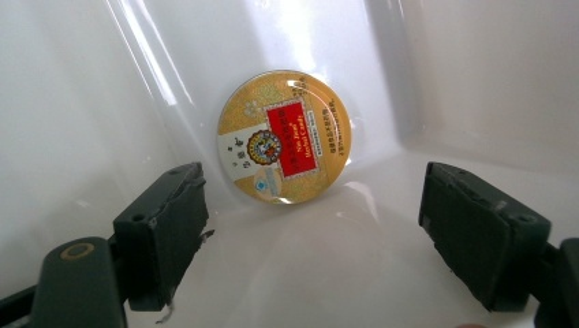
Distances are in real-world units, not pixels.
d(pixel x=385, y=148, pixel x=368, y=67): 5.0 centimetres.
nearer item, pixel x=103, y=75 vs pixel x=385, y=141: Pixel x=103, y=75.
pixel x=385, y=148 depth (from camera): 18.7 centimetres.
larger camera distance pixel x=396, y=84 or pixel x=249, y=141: Pixel x=396, y=84.
